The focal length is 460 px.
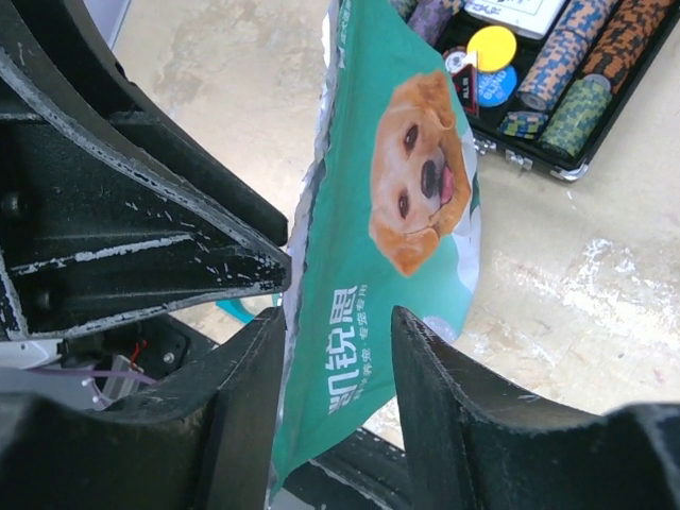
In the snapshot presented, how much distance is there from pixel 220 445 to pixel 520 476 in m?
0.043

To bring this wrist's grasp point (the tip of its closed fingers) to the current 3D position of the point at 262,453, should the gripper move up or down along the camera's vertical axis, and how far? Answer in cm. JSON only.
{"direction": "down", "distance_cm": 1.8}

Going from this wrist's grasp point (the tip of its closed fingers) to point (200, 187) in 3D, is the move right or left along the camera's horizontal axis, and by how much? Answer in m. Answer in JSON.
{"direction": "left", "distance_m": 0.047}

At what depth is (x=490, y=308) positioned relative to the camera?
1.612 ft

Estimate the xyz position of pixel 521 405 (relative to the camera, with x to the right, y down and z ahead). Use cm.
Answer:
(3.0, 2.5, 7.5)

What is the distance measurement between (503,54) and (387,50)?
33.2 cm

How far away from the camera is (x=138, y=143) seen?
0.153m

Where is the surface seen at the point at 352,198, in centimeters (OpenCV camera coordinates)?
(0.6, -2.6, 21.3)

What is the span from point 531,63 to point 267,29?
1.118 feet

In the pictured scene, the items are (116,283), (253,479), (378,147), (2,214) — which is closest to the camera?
(253,479)

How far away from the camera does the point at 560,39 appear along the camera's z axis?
0.448 metres

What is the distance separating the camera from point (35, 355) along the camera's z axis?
1.552ft

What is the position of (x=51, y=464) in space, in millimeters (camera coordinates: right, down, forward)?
(-22, 16, 35)

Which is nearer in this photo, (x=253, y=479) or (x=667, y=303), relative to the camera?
(x=253, y=479)

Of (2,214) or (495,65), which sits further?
(495,65)

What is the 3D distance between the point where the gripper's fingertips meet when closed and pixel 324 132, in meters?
0.076

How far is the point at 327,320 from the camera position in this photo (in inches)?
8.41

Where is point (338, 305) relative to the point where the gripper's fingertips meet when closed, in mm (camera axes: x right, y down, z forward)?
(1, -4, 71)

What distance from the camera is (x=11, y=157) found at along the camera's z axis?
11.7 centimetres

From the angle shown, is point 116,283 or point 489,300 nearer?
point 116,283

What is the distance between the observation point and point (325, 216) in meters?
0.177

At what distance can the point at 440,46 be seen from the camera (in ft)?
1.679

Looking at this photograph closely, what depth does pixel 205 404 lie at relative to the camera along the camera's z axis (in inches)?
2.87

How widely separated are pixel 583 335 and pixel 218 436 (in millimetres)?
473

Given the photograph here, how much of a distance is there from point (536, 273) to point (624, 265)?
0.082 metres

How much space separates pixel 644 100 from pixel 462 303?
1.051 ft

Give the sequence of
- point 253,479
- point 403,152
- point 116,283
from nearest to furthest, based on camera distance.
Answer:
1. point 253,479
2. point 116,283
3. point 403,152
